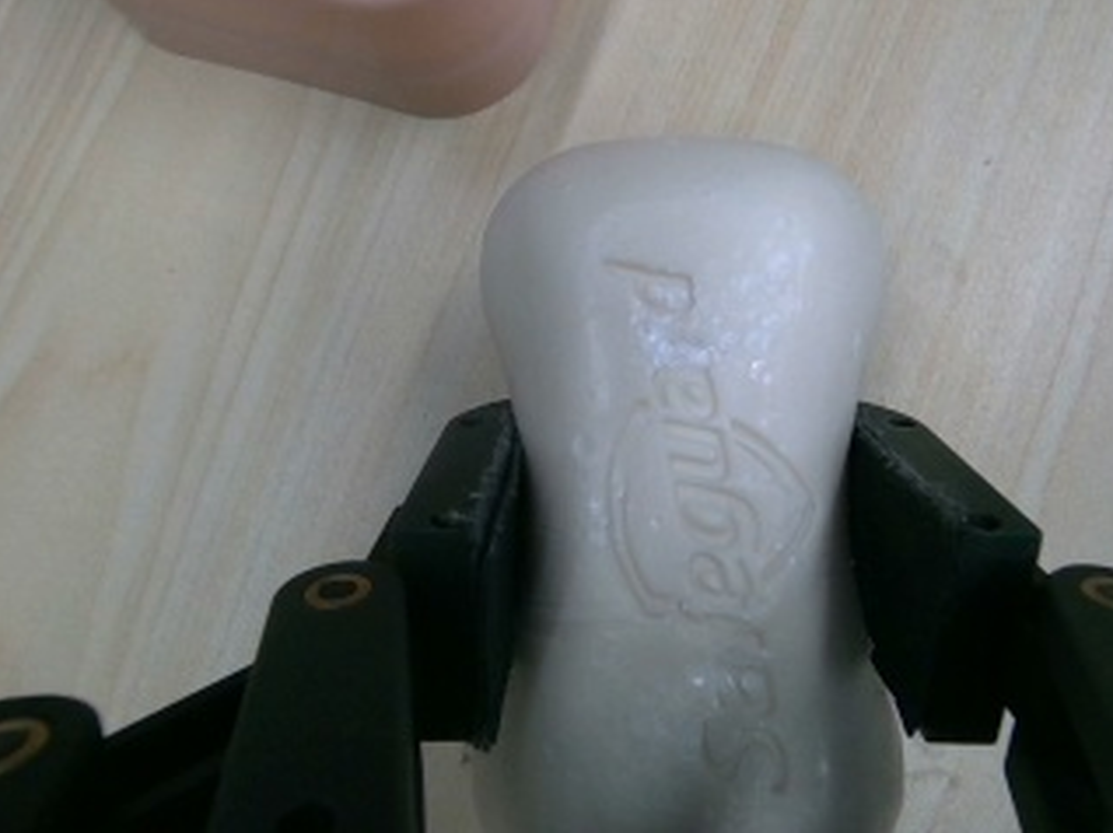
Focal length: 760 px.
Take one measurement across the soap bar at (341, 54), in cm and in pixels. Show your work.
Real size: about 6.7 cm
Edge pixels: (183, 54), (537, 54)
Size in pixels = 537 - 183 = 354 px
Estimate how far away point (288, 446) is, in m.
0.136
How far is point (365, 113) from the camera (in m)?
0.140
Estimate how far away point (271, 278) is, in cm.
13.9
